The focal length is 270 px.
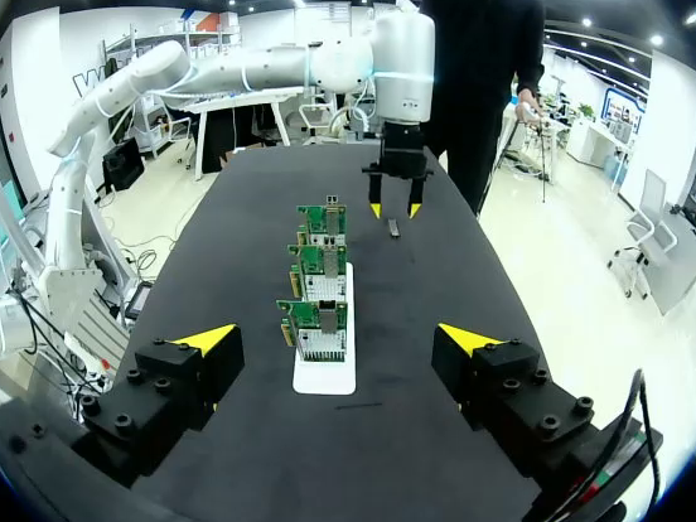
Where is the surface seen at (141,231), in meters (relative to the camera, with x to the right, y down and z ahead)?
(-1.707, -0.201, 1.717)

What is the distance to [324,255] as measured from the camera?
0.955 feet

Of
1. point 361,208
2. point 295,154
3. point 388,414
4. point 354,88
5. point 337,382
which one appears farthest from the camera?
point 295,154

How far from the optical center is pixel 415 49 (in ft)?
0.95

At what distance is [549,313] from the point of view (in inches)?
48.34

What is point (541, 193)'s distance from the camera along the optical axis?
6.943 feet

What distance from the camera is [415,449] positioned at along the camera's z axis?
0.826 ft

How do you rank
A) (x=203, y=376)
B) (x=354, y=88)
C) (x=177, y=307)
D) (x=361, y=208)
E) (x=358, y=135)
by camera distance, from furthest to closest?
(x=358, y=135), (x=361, y=208), (x=177, y=307), (x=354, y=88), (x=203, y=376)

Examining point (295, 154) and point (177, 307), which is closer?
point (177, 307)

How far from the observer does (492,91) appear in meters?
0.70

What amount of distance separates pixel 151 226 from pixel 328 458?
224.8 cm

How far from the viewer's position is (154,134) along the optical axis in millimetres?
2653

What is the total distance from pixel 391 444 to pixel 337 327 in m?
0.17

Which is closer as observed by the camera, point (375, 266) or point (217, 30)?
point (375, 266)

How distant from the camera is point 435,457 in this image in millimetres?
241

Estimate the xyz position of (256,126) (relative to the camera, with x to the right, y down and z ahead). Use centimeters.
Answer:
(-91.6, -131.9, 229.9)

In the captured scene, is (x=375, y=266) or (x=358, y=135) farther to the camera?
(x=358, y=135)

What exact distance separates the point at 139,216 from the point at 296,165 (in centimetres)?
209.2

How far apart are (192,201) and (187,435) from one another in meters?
2.21

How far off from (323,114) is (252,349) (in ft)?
8.08

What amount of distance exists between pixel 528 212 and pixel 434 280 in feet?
6.81

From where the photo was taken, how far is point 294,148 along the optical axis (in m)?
0.81

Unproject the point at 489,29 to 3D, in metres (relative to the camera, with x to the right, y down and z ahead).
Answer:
(0.465, -0.728, 0.515)
